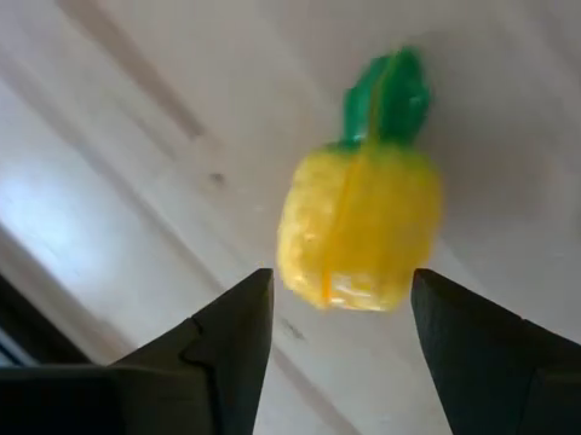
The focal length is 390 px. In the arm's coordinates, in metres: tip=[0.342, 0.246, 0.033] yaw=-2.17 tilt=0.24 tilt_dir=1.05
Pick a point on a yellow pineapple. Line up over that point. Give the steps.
Yellow pineapple: at (361, 224)
Spot straight below the gripper: (351, 287)
Gap right in the picture ≈ 0.001 m
Gap up in the picture ≈ 0.019 m
Picture right, in the arm's axes = (cos(yaw), sin(yaw)) = (cos(-2.17), sin(-2.17)) = (-0.564, -0.826)
Picture up, in the arm's axes = (-sin(yaw), cos(yaw)) = (0.826, -0.564)
Move = gap right × picture right + gap up × picture up = 0.001 × (-0.564, -0.826) + 0.019 × (0.826, -0.564) = (0.015, -0.012) m
New position = tip + move = (0.342, 0.246) + (0.015, -0.012) = (0.357, 0.234) m
Length of the move = √(0.015² + (-0.012)²) = 0.019 m
Lined up already (within 0.02 m)? 0.019 < 0.02, so yes
